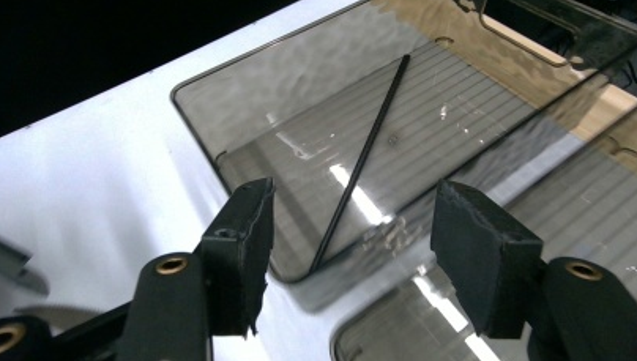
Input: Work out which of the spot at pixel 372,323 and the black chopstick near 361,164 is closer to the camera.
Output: The spot at pixel 372,323, it seems.
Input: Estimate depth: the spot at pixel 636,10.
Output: That's 118.4 centimeters.
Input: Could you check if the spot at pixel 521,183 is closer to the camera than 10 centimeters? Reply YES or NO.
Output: NO
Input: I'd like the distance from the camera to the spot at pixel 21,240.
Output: Close to 26.6 centimeters.
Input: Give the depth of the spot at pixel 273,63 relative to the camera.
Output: It's about 25.3 centimeters away.
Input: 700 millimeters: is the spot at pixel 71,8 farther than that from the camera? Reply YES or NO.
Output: NO
